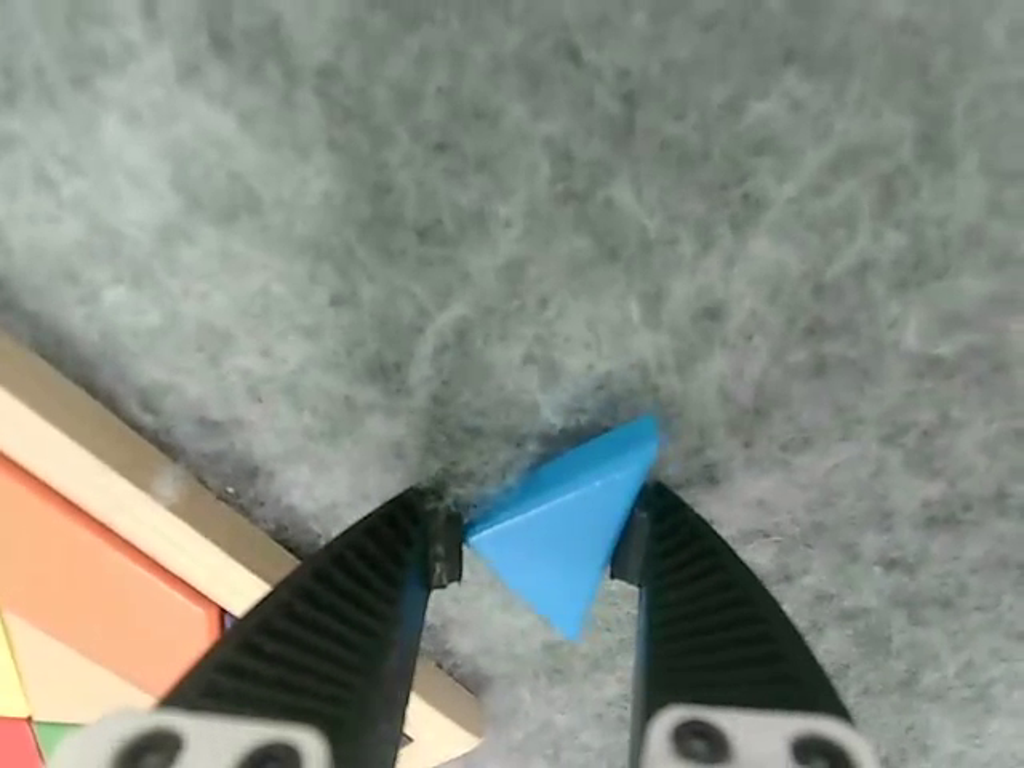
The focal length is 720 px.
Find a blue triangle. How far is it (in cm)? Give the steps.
Pixel: (560, 519)
Endpoints: (514, 487), (622, 533)
Apparent size = sqrt((622 - 514)^2 + (533 - 487)^2) = 117 px
Physical size ≈ 1.8 cm
Depth = focal length * physical size / apparent size = 720 * 1.8 / 117 = 11.1 cm
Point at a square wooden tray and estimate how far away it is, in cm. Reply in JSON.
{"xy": [162, 512], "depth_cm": 10.9}
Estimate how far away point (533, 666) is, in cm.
14.5
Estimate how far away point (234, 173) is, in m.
0.089
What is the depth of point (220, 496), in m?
0.119
